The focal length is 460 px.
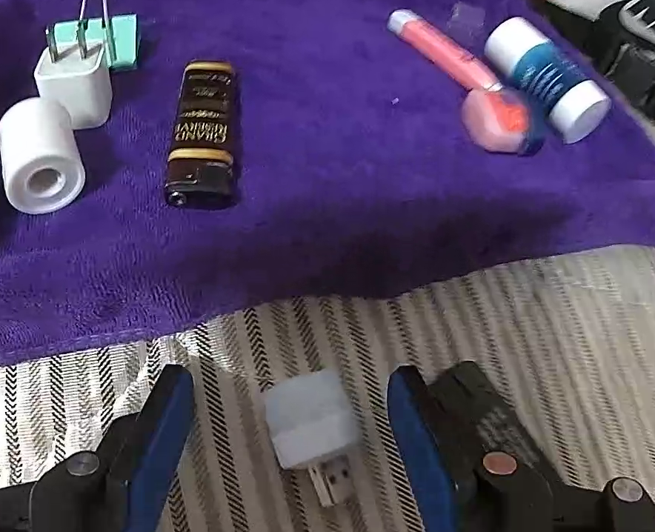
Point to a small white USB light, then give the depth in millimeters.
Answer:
[313,424], 111 millimeters

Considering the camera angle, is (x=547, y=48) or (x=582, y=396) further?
(x=547, y=48)

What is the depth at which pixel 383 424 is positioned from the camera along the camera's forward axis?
0.424 feet

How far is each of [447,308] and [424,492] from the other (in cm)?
8.2

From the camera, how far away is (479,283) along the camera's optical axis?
0.16m

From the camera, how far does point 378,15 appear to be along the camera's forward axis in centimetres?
25.1

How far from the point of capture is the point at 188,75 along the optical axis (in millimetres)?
172

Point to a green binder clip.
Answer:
[101,30]

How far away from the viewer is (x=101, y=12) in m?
0.20

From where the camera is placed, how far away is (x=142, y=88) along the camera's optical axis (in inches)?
6.93

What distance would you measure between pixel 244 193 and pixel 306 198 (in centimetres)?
2.2

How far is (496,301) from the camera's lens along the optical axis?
161 millimetres

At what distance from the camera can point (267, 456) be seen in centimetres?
11.8

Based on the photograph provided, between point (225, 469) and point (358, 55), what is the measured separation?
202mm

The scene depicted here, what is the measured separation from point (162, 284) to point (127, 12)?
18.4cm

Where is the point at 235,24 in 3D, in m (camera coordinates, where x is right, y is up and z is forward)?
(-0.047, 0.129, 0.215)

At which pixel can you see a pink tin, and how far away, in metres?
(498, 119), 0.188 metres

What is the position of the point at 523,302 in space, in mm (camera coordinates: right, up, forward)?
(76, -14, 164)

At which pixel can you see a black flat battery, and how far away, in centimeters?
[490,416], 12.6 centimeters

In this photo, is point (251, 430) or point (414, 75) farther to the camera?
point (414, 75)

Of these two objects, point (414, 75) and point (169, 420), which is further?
point (414, 75)

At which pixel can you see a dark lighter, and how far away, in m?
[203, 135], 0.154 m

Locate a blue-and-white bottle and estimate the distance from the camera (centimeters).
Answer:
(546, 78), 21.0 centimeters
